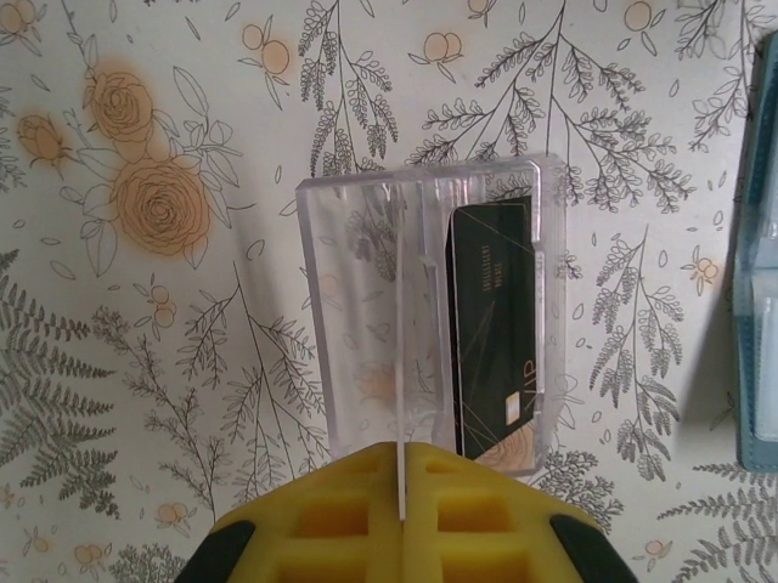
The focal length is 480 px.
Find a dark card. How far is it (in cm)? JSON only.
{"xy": [490, 252], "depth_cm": 14.9}
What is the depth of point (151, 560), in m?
0.246
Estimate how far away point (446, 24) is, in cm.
16.8
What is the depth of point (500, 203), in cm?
14.9
